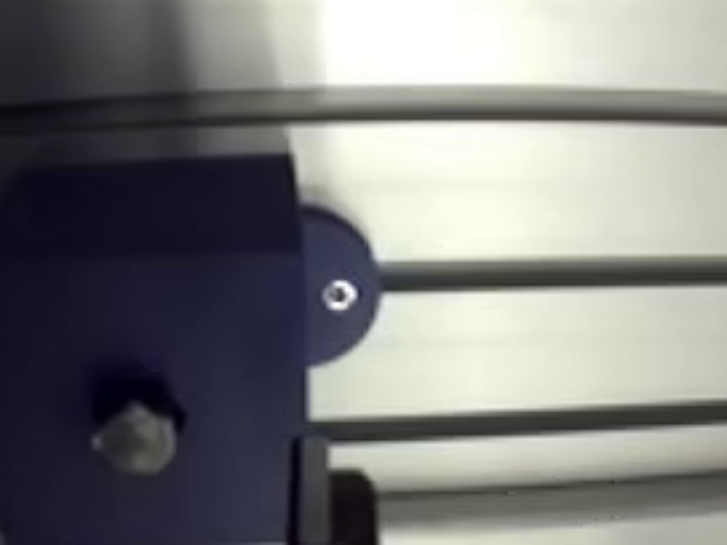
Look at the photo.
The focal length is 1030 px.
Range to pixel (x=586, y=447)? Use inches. 12.5 inches, roughly.
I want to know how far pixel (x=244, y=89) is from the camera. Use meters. Looks like 0.264 meters.
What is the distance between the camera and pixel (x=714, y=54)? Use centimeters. That's 26.9 centimeters.
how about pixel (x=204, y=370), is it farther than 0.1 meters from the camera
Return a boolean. true
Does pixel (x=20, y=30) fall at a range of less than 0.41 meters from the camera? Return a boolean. true
